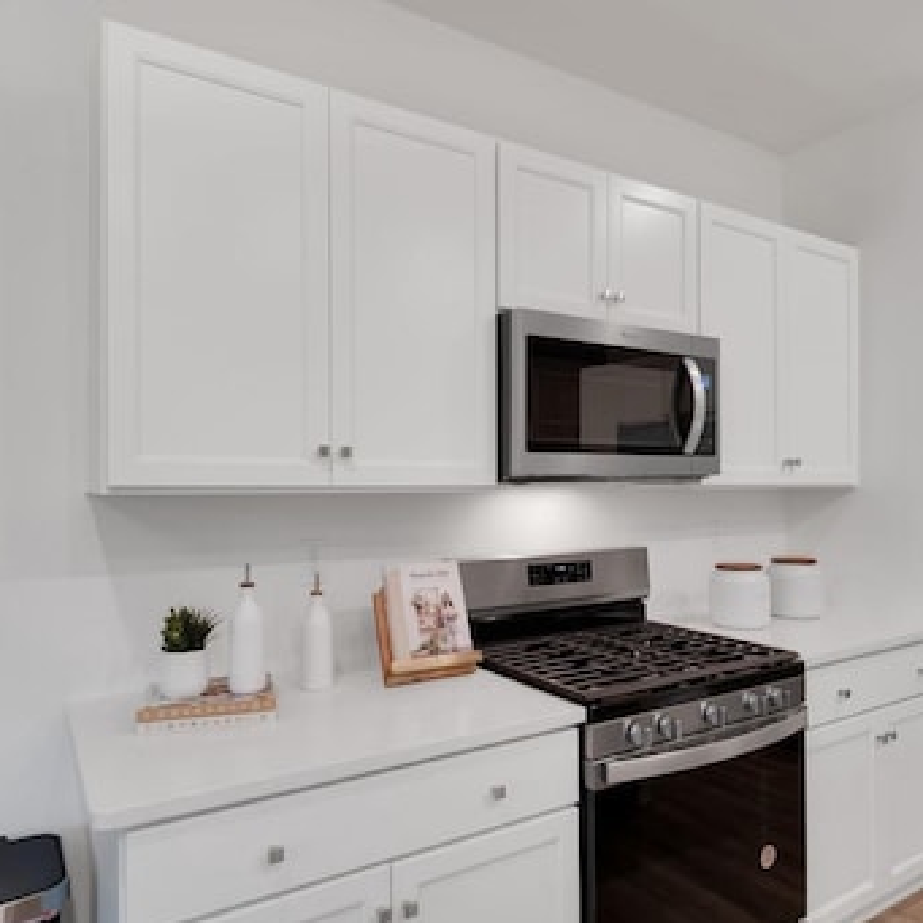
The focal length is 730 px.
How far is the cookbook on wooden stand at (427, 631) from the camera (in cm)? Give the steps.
Endpoints: (414, 562), (433, 679)
Real size ≈ 29.9 cm
Apparent size = √((433 − 414)² + (679 − 562)²) = 119 px
Distance = focal length × real size / apparent size = 730 × 29.9 / 119 = 183.4 cm
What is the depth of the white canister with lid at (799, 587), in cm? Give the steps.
Endpoints: (796, 555), (796, 619)
Real size ≈ 22.5 cm
Apparent size = 619 − 555 = 64 px
Distance = focal length × real size / apparent size = 730 × 22.5 / 64 = 256.6 cm
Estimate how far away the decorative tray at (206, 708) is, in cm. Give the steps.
Endpoints: (136, 710), (277, 696)
Real size ≈ 29.2 cm
Apparent size = √((277 − 136)² + (710 − 696)²) = 142 px
Distance = focal length × real size / apparent size = 730 × 29.2 / 142 = 150.1 cm
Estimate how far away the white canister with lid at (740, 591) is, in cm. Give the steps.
Endpoints: (740, 561), (740, 630)
Real size ≈ 22.9 cm
Apparent size = 630 − 561 = 69 px
Distance = focal length × real size / apparent size = 730 × 22.9 / 69 = 242.3 cm
